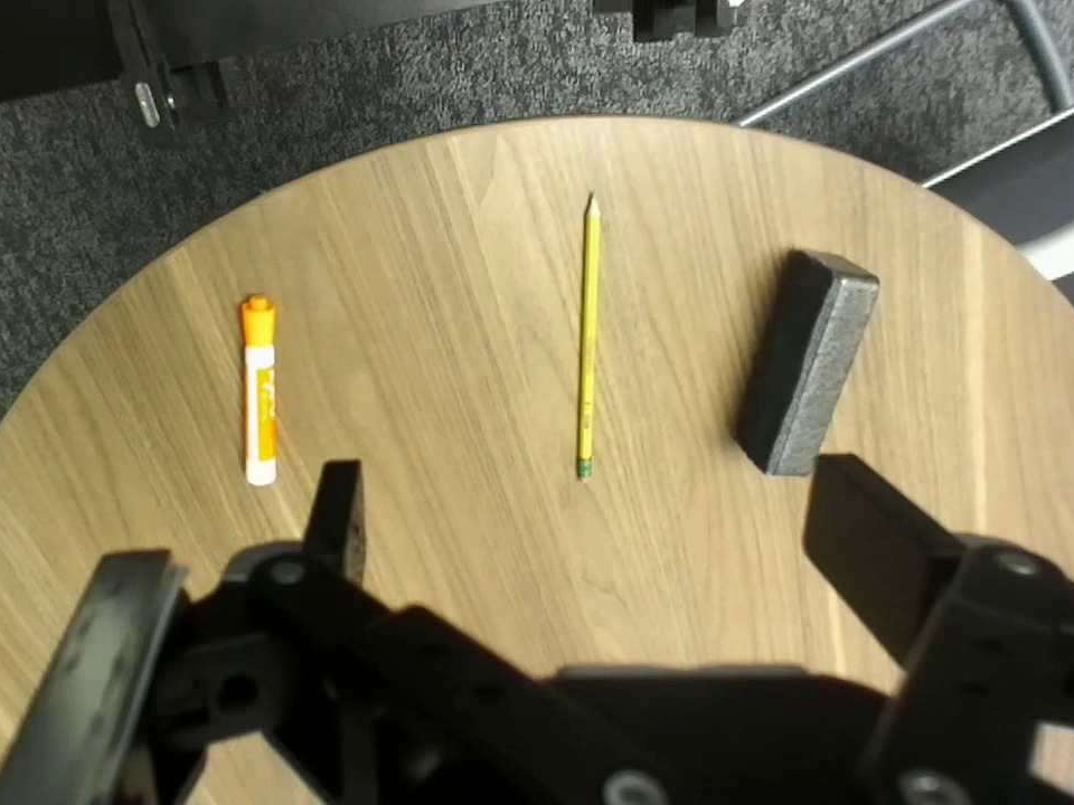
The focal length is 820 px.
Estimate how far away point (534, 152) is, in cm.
45.8
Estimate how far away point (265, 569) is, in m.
0.115
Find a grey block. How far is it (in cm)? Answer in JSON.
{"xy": [828, 289], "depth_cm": 45.4}
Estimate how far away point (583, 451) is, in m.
0.540
